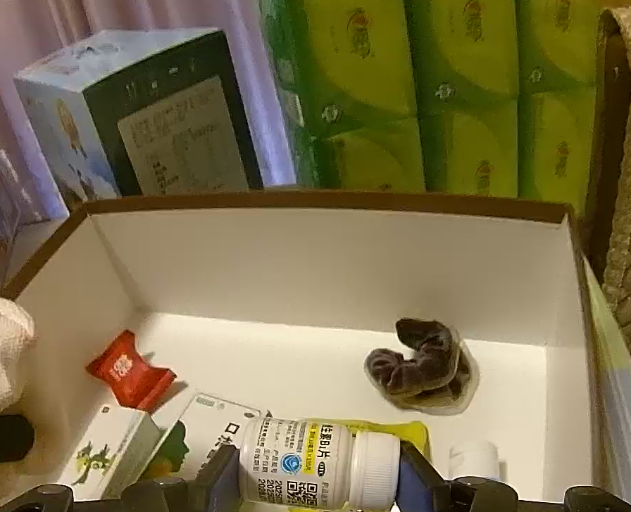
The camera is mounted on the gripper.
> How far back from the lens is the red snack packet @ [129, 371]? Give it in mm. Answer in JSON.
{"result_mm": 352}
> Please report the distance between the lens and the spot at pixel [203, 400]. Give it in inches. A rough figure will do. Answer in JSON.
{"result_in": 12}
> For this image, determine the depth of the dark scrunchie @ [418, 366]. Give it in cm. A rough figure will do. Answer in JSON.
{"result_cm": 30}
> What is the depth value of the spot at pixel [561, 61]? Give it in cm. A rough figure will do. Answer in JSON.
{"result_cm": 35}
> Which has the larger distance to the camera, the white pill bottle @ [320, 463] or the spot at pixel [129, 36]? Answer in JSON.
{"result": "spot at pixel [129, 36]"}
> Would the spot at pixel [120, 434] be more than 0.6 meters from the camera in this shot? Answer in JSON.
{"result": false}
